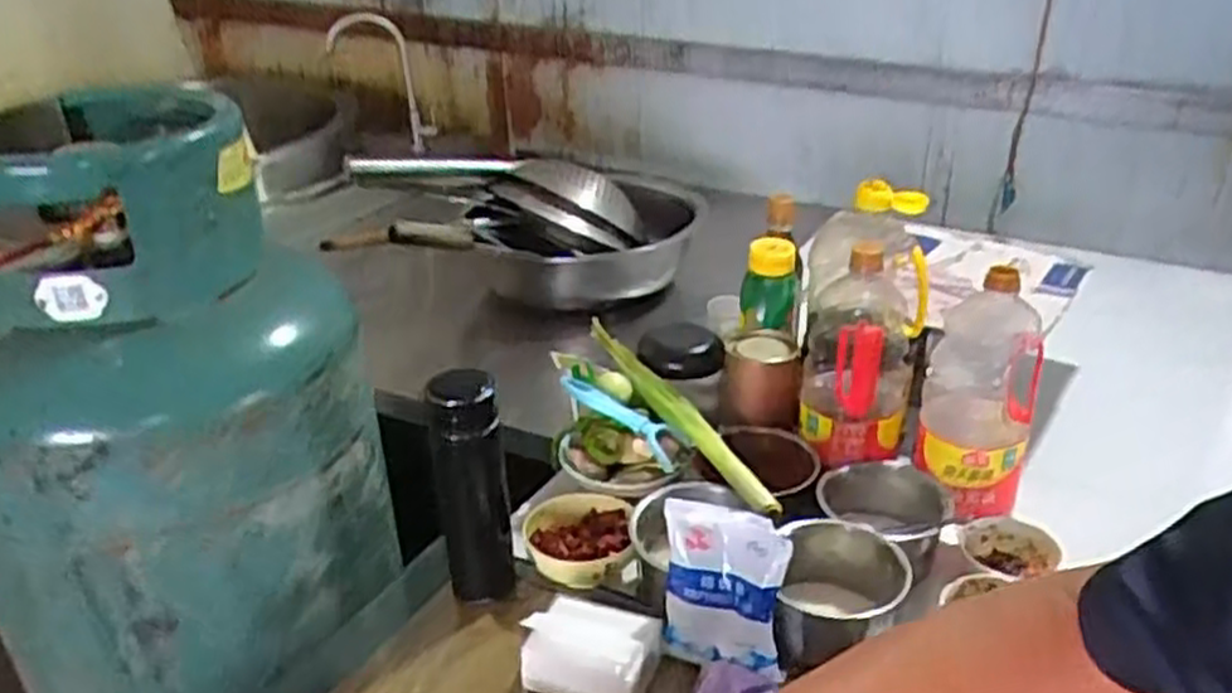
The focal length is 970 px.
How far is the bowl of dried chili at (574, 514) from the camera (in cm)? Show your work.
Edge pixels: (525, 542), (631, 542)
Real size ≈ 10.5 cm
Size in the image = 631 − 525 = 106 px
Depth = focal length × real size ÷ size in the image = 970 × 10.5 ÷ 106 = 96.1 cm
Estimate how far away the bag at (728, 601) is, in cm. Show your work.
Edge pixels: (667, 499), (778, 681)
Real size ≈ 18.6 cm
Size in the image = √((778 − 667)² + (681 − 499)²) = 213 px
Depth = focal length × real size ÷ size in the image = 970 × 18.6 ÷ 213 = 84.7 cm
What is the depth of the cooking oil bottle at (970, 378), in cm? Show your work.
Edge pixels: (1001, 264), (958, 520)
Real size ≈ 27.4 cm
Size in the image = √((1001 − 958)² + (520 − 264)²) = 260 px
Depth = focal length × real size ÷ size in the image = 970 × 27.4 ÷ 260 = 102.2 cm
